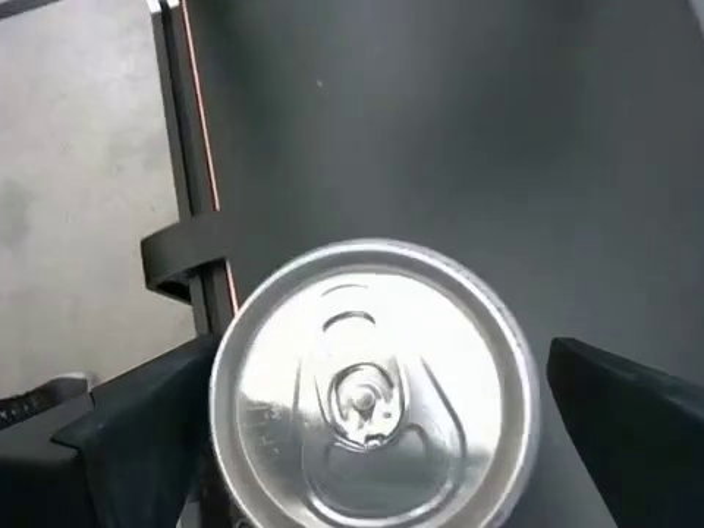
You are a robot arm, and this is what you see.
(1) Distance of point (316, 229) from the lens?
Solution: 21.3 cm
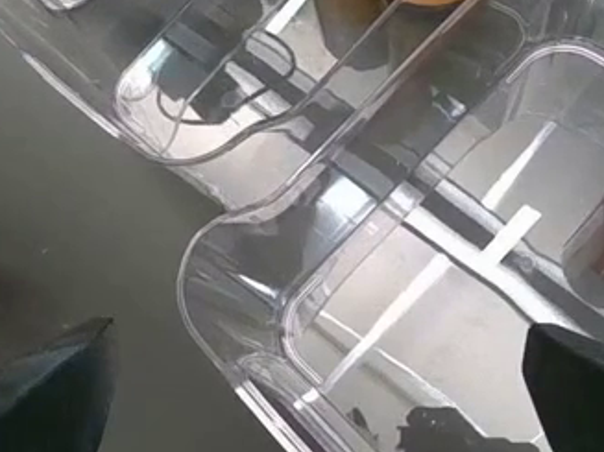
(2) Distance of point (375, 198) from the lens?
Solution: 31.7 cm
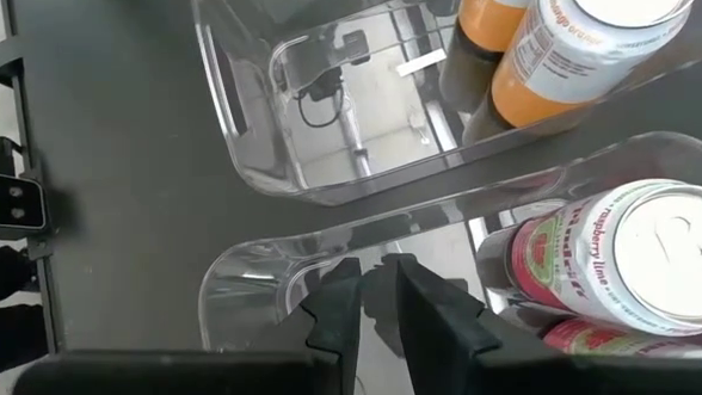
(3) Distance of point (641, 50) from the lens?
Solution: 17.5 cm
